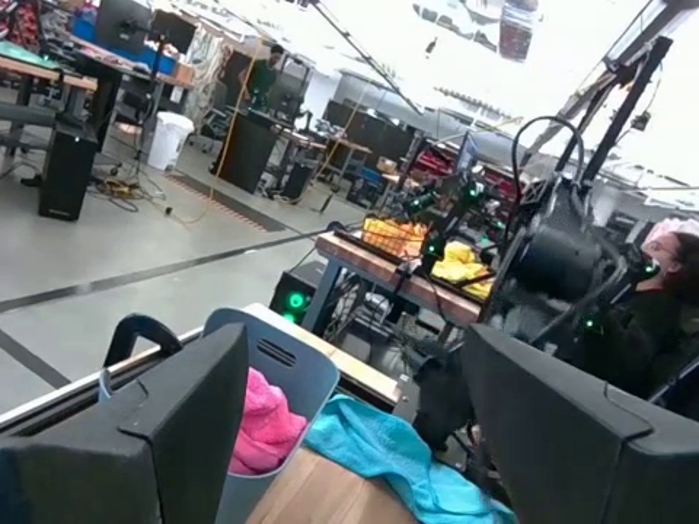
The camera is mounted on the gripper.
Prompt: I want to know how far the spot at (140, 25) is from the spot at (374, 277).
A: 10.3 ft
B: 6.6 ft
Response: A

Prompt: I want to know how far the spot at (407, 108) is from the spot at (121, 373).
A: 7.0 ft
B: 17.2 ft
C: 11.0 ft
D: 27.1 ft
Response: B

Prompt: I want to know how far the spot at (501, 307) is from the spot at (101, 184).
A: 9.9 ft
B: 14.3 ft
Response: B

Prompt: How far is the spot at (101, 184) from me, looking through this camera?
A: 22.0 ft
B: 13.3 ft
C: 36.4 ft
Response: B

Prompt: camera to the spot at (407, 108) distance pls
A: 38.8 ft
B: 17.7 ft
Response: B

